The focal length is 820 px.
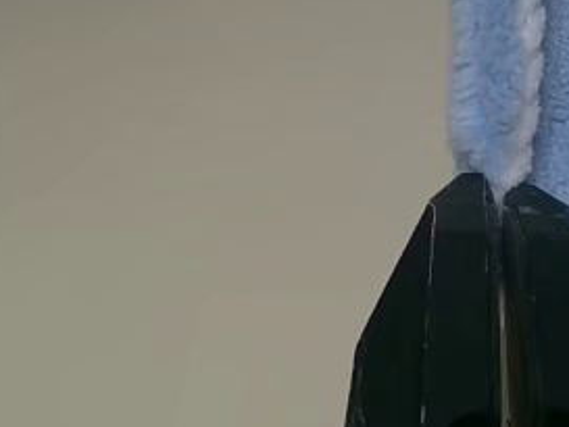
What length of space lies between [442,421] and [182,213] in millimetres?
84

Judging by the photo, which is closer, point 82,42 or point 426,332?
point 426,332

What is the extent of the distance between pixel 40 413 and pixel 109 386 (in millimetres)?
12

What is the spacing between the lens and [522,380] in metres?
0.08

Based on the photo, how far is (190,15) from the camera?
0.521ft

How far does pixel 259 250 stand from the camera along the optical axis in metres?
0.15

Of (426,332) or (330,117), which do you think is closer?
(426,332)

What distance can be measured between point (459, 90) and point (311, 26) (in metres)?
0.03

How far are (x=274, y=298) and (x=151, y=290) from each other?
22 mm

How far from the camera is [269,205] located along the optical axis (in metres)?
0.15

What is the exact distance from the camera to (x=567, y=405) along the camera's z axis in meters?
0.08

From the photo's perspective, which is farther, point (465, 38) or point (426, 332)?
point (465, 38)

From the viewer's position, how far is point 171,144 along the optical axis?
15.5cm

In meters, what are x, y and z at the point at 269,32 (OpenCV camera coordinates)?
(-0.003, -0.035, 0.156)

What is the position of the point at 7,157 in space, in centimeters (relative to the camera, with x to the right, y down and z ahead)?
(-5.1, -1.1, 16.1)

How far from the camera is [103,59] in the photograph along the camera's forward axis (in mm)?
160

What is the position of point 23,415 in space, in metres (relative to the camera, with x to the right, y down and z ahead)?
(-0.044, 0.034, 0.151)

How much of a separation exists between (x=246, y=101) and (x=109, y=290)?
1.64 inches

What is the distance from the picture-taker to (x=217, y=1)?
159 millimetres

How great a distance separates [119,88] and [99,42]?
1.1 cm

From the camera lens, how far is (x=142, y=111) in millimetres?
157
